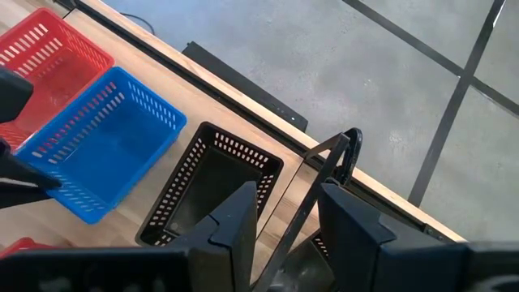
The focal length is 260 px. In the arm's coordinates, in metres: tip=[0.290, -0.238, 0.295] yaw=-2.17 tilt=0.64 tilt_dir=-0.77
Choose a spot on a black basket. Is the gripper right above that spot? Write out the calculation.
Black basket: at (222, 162)
Going straight down, the gripper lands at: (246, 212)
Error right in the image ≈ -0.036 m
Error up in the image ≈ 0.067 m
Image right, in the arm's axes = (cos(yaw), sin(yaw)) = (cos(-2.17), sin(-2.17)) = (-0.564, -0.826)
Image up, in the arm's axes = (-sin(yaw), cos(yaw)) = (0.826, -0.564)
Move = error right · image right + error up · image up = -0.036 · (-0.564, -0.826) + 0.067 · (0.826, -0.564) = (0.076, -0.008) m
New position = tip + move = (0.290, -0.238) + (0.076, -0.008) = (0.366, -0.246) m
Length of the move = √(0.076² + (-0.008)²) = 0.076 m
Lined up (within 0.02 m)? 0.076 ≥ 0.02, so no
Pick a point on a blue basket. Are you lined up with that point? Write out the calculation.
Blue basket: at (103, 141)
Going straight down, the gripper lands at: (246, 212)
Error right in the image ≈ -0.201 m
Error up in the image ≈ 0.093 m
Image right, in the arm's axes = (cos(yaw), sin(yaw)) = (cos(-2.17), sin(-2.17)) = (-0.564, -0.826)
Image up, in the arm's axes = (-sin(yaw), cos(yaw)) = (0.826, -0.564)
Move = error right · image right + error up · image up = -0.201 · (-0.564, -0.826) + 0.093 · (0.826, -0.564) = (0.190, 0.114) m
New position = tip + move = (0.290, -0.238) + (0.190, 0.114) = (0.480, -0.124) m
Length of the move = √(0.190² + 0.114²) = 0.222 m
Lined up (within 0.02 m)? 0.222 ≥ 0.02, so no
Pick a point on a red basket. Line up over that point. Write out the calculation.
Red basket: at (47, 53)
Going straight down, the gripper lands at: (246, 212)
Error right in the image ≈ -0.279 m
Error up in the image ≈ 0.207 m
Image right, in the arm's axes = (cos(yaw), sin(yaw)) = (cos(-2.17), sin(-2.17)) = (-0.564, -0.826)
Image up, in the arm's axes = (-sin(yaw), cos(yaw)) = (0.826, -0.564)
Move = error right · image right + error up · image up = -0.279 · (-0.564, -0.826) + 0.207 · (0.826, -0.564) = (0.328, 0.114) m
New position = tip + move = (0.290, -0.238) + (0.328, 0.114) = (0.618, -0.124) m
Length of the move = √(0.328² + 0.114²) = 0.347 m
Lined up before moving (within 0.02 m)? 0.347 ≥ 0.02, so no
